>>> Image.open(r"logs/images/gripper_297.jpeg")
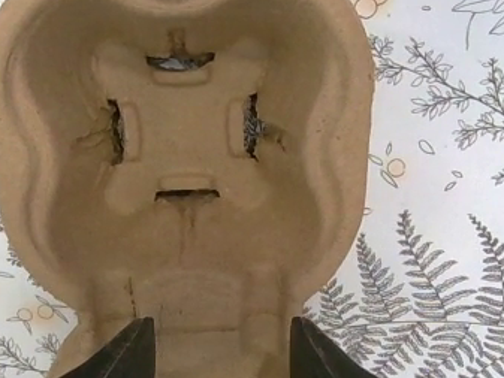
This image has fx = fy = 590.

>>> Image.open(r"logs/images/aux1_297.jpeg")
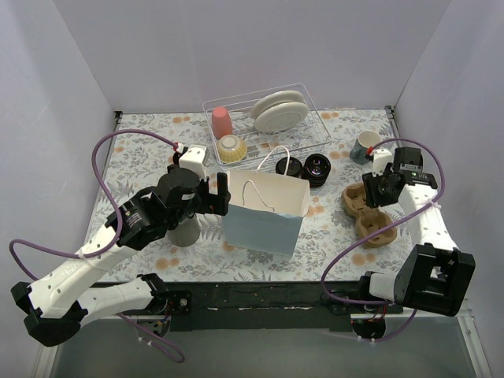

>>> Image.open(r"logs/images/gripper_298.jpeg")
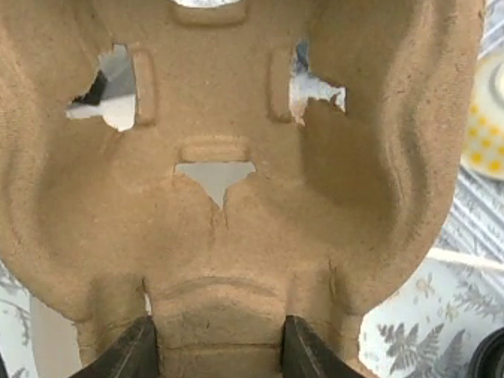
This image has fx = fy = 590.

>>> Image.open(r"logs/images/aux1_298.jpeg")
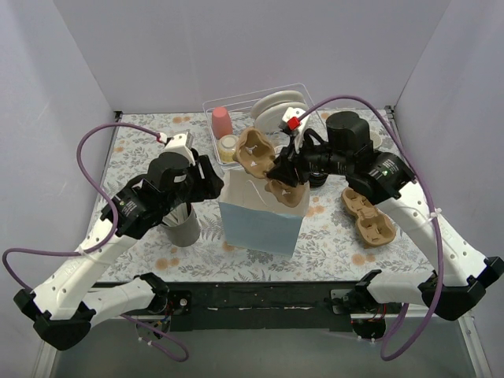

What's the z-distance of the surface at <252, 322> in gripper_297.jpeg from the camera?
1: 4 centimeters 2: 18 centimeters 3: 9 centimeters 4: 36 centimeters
2
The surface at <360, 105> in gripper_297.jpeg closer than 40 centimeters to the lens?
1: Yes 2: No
1
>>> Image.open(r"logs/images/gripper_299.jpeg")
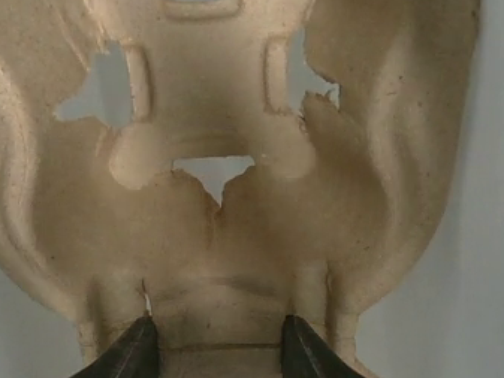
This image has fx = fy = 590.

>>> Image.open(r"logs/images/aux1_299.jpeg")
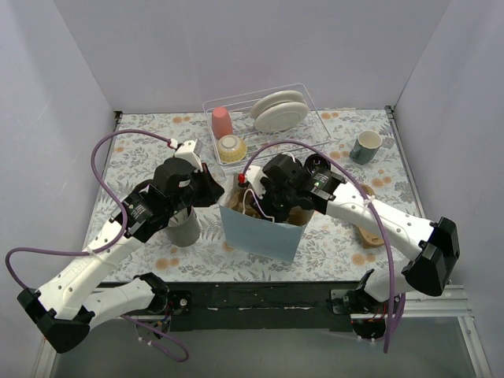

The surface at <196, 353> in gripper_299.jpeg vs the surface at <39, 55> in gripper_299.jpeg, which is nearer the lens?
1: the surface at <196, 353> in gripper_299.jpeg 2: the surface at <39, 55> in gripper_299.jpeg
2
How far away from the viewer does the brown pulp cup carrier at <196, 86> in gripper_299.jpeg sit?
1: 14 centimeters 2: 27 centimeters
1
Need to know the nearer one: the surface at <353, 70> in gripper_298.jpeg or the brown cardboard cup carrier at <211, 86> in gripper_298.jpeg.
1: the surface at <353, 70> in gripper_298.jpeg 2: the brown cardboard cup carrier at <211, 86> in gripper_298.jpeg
1
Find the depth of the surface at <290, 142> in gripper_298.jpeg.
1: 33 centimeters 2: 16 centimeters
2
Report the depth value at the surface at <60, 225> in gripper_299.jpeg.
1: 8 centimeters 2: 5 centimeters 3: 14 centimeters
3
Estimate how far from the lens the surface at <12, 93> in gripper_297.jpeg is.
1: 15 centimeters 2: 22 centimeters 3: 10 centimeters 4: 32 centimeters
1
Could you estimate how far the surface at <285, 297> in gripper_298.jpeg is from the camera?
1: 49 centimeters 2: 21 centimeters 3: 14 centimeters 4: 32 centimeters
3
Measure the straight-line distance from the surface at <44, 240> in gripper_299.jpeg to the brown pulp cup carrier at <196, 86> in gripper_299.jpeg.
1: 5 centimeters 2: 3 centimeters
1
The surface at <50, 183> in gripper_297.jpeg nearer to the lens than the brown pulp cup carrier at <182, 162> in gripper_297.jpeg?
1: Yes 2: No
1
